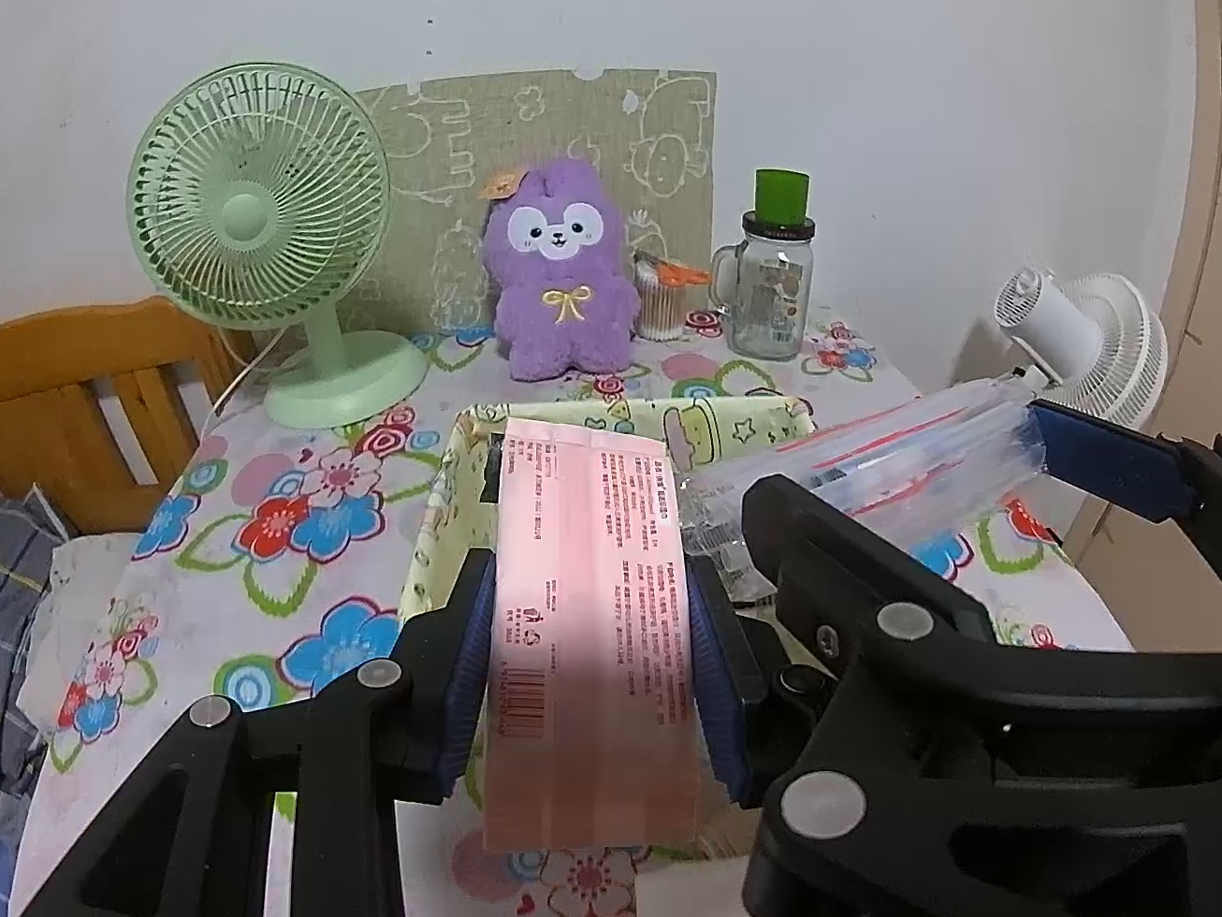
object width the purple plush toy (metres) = 0.12
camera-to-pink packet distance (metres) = 0.09
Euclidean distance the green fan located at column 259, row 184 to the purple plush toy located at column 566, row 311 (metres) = 0.29
